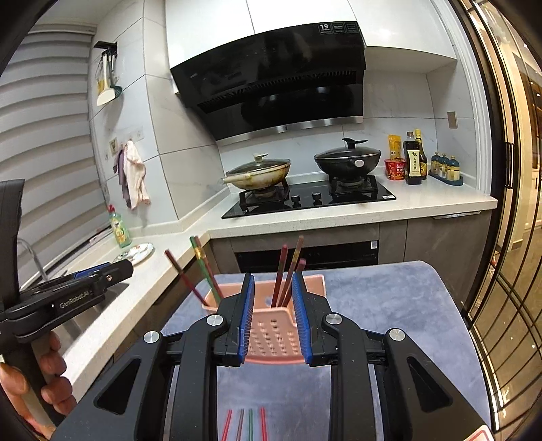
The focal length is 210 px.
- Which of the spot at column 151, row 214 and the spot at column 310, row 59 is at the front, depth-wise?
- The spot at column 310, row 59.
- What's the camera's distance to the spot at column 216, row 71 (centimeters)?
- 75.0 centimeters.
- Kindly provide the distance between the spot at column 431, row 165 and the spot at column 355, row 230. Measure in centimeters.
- 80.1 centimeters.
